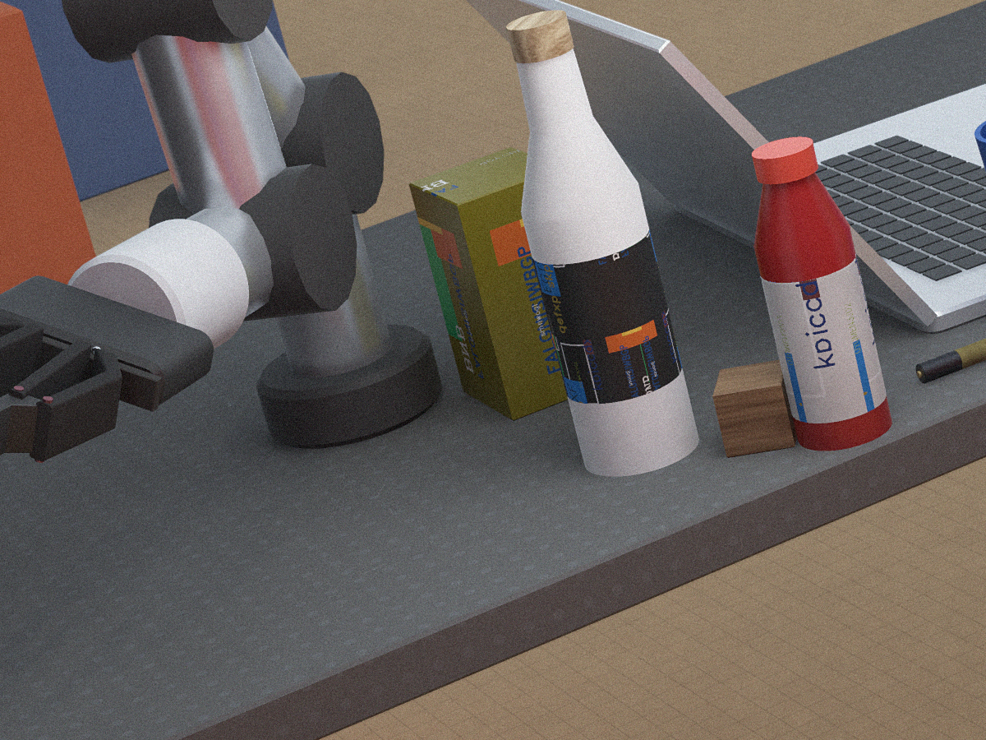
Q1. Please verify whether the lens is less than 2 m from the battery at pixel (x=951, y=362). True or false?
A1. true

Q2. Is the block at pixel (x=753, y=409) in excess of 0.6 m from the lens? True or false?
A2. true

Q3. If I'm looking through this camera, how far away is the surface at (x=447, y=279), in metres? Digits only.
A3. 1.71

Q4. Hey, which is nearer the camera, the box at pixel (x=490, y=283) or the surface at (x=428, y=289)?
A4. box at pixel (x=490, y=283)

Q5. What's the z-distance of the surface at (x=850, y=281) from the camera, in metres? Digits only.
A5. 1.52

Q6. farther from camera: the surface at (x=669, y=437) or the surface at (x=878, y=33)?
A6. surface at (x=878, y=33)

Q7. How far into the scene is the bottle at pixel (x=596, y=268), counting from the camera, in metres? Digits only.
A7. 1.54

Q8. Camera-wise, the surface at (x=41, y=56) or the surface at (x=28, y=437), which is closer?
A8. surface at (x=28, y=437)

